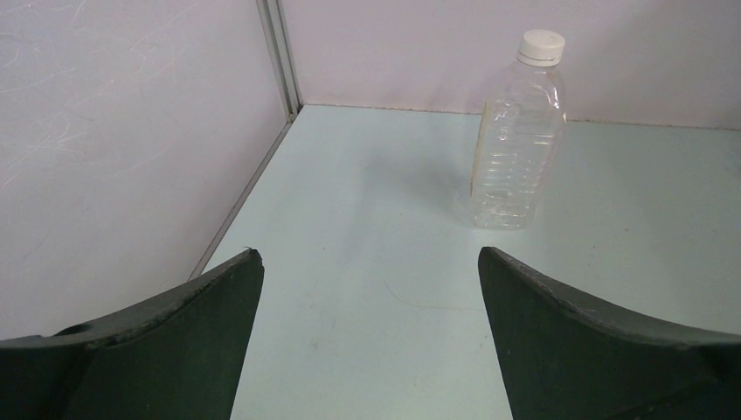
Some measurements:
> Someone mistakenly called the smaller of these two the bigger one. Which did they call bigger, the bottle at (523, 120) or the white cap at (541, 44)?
the white cap
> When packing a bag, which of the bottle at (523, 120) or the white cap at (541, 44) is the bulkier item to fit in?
the bottle
